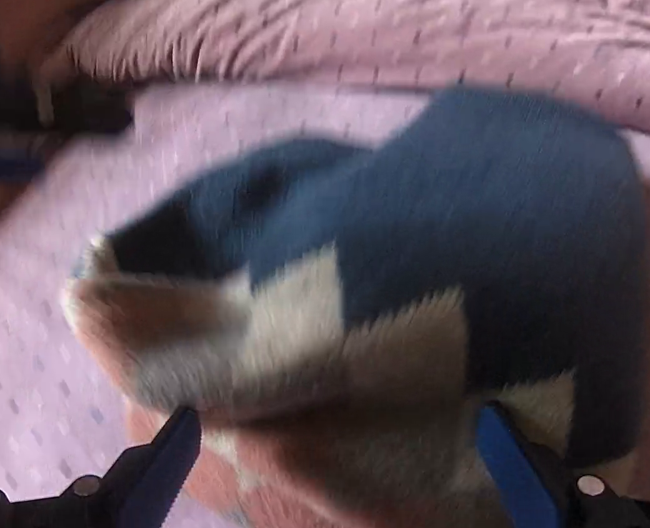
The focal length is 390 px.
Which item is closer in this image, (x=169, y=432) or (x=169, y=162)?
(x=169, y=432)

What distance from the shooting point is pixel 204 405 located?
0.385 feet

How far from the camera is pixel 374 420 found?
118 mm

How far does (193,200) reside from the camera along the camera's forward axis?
23.5cm

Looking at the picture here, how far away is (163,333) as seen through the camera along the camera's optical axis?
0.12 m

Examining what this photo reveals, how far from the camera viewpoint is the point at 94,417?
22.5 cm

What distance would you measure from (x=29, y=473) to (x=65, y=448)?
47 millimetres

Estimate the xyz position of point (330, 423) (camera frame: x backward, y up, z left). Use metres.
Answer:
(-0.120, -0.052, -0.002)

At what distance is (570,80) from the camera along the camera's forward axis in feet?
1.06

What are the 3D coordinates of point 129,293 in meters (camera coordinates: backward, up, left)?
(-0.128, -0.010, 0.072)

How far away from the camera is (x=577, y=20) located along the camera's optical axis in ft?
1.04

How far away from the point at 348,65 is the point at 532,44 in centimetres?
22.4

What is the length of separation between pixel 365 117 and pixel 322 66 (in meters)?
0.12

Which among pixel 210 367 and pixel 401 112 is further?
pixel 401 112

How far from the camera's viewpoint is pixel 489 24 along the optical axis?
34.6cm

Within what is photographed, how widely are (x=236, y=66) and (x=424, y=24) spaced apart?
0.897 ft

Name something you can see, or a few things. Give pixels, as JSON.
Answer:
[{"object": "sock", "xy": [397, 277]}]

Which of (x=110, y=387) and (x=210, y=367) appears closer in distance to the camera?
(x=210, y=367)
